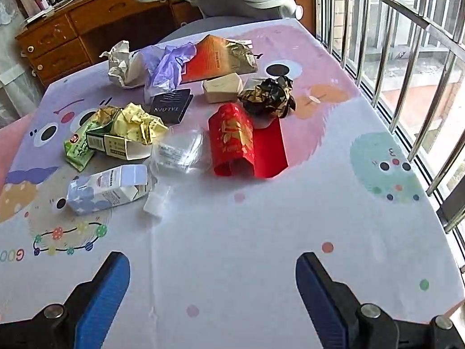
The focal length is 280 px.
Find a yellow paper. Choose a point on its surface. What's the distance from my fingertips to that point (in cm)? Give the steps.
Where the fingertips would meet: pixel (215, 255), depth ≈ 12.9 cm
Yellow paper: pixel (134, 125), depth ≈ 39.5 cm
Ahead = object depth - fingertip depth = 39.5 - 12.9 = 26.6 cm
Right of the fingertips ≈ -11.9 cm
Down from the fingertips ≈ -11.8 cm
Total distance = sqrt(ahead^2 + right^2 + down^2) = sqrt(26.6^2 + (-11.9)^2 + (-11.8)^2) = 31.4 cm
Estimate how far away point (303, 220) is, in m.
0.311
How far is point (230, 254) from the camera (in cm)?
30.7
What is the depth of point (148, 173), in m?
0.402
